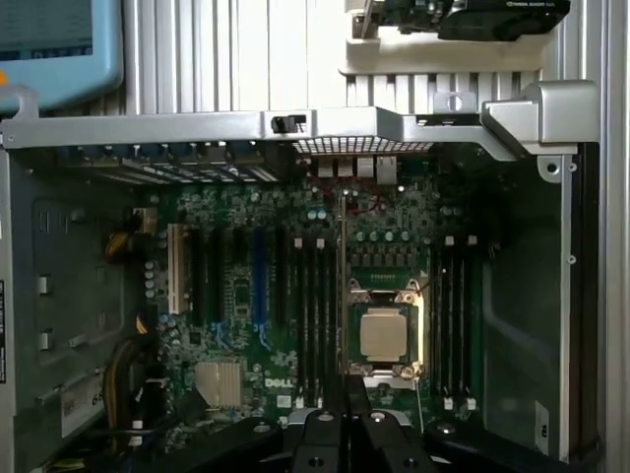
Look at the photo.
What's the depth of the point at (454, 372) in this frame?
362 millimetres.

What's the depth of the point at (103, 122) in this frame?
226 millimetres.

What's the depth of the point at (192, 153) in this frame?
265 millimetres.

